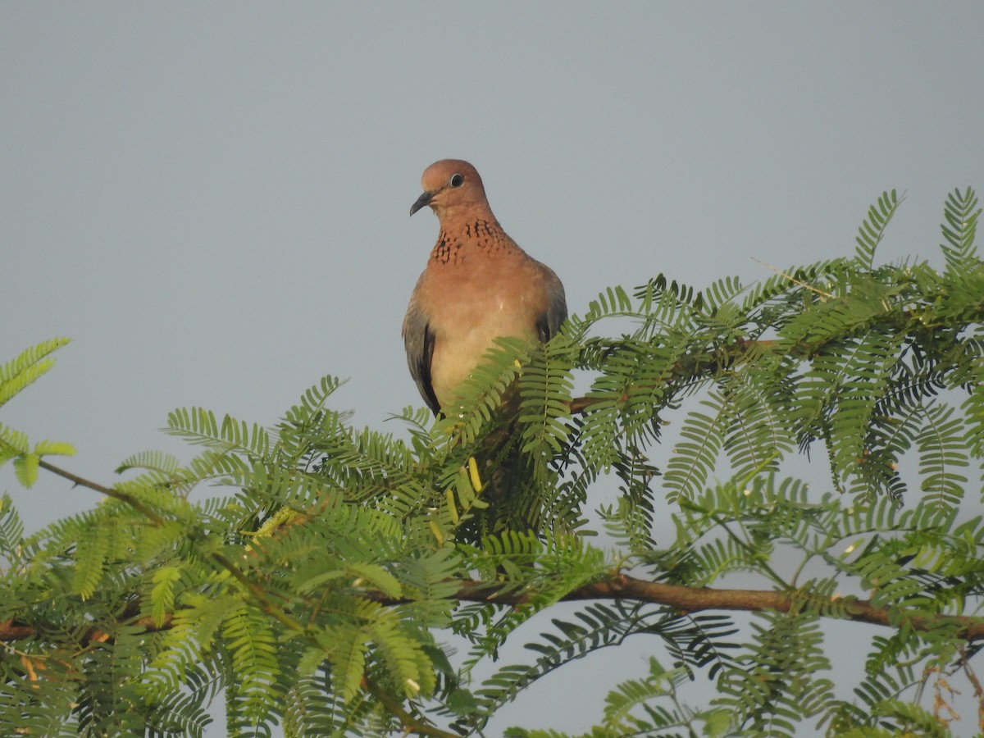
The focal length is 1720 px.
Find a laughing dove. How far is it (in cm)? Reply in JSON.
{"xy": [471, 287], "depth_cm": 99.9}
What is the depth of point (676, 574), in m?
0.59
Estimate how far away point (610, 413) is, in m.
0.66
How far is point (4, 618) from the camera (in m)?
0.62
